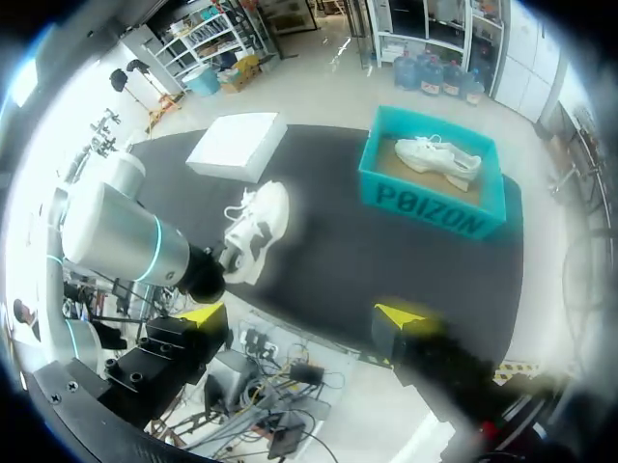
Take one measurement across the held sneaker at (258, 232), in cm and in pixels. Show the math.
Actual size ≈ 14.5 cm
Edge pixels: (226, 229), (283, 236)
Apparent size = √((283 − 226)² + (236 − 229)²) = 57 px
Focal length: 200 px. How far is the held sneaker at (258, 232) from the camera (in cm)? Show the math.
Depth = focal length × actual size ÷ apparent size = 200 × 14.5 ÷ 57 = 50.9 cm
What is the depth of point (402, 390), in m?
0.88
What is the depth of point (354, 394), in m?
0.92
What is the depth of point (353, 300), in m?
0.51
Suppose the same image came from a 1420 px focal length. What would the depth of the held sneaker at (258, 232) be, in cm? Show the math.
Depth = focal length × actual size ÷ apparent size = 1420 × 14.5 ÷ 57 = 361.2 cm
